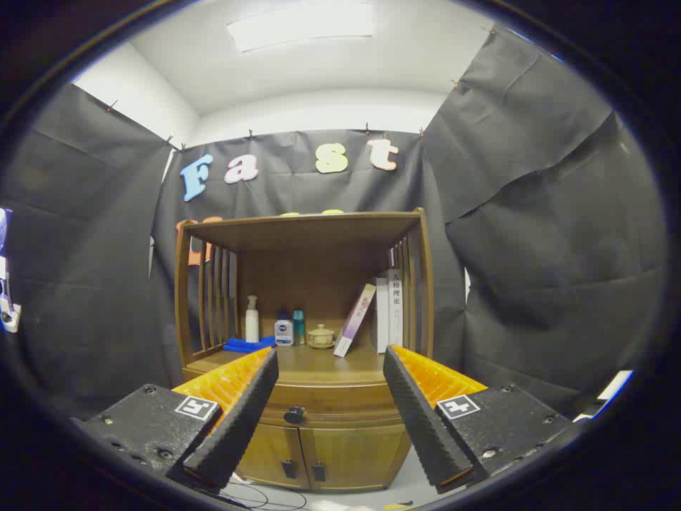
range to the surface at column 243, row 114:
173.2 cm
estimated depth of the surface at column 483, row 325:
81.5 cm
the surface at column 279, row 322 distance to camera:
70.1 cm
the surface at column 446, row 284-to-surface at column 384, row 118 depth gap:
53.5 cm
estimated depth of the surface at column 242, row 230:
50.6 cm
